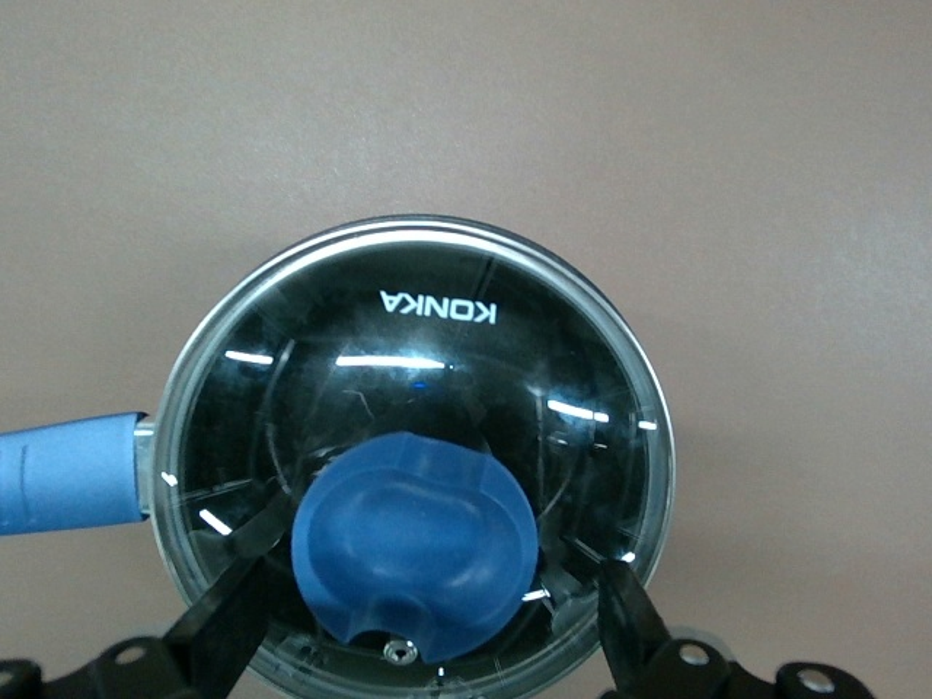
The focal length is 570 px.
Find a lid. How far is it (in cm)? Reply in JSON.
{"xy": [402, 356], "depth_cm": 17.7}
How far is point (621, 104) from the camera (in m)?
0.26
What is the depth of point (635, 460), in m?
0.18
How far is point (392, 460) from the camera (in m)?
0.13
